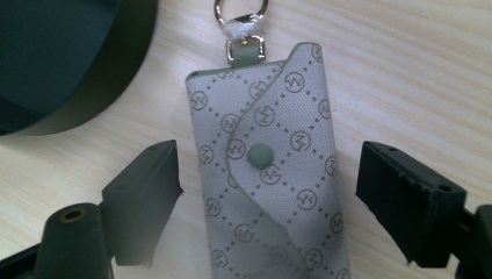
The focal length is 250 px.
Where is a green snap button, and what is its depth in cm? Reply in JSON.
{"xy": [260, 154], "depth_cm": 10.3}
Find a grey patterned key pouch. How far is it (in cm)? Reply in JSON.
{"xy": [260, 102], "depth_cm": 10.3}
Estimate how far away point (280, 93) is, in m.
0.103
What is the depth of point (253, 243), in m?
0.112
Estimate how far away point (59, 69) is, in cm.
13.8
